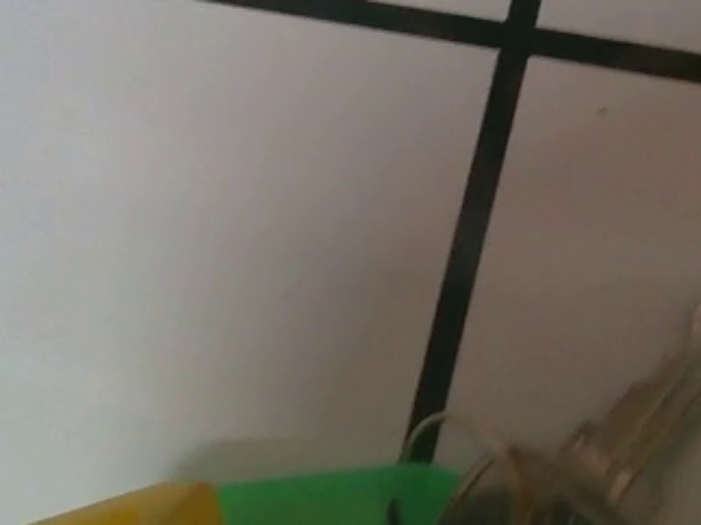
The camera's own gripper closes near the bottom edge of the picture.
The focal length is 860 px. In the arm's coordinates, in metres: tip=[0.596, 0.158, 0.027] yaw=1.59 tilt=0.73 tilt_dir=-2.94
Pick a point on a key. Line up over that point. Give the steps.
Key: at (656, 404)
Going straight down, the gripper lands at: (494, 519)
Gap right in the image ≈ 0.019 m
Gap up in the image ≈ 0.013 m
Image right, in the arm's axes = (cos(yaw), sin(yaw)) = (cos(1.59), sin(1.59)) = (-0.019, 1.000)
Image up, in the arm's axes = (-sin(yaw), cos(yaw)) = (-1.000, -0.019)
Move = gap right * image right + gap up * image up = 0.019 * (-0.019, 1.000) + 0.013 * (-1.000, -0.019) = (-0.013, 0.019) m
New position = tip + move = (0.596, 0.158) + (-0.013, 0.019) = (0.583, 0.177) m
Distance to move = sqrt((-0.013)^2 + 0.019^2) = 0.023 m
Already lined up (within 0.02 m)? 0.023 >= 0.02, so no
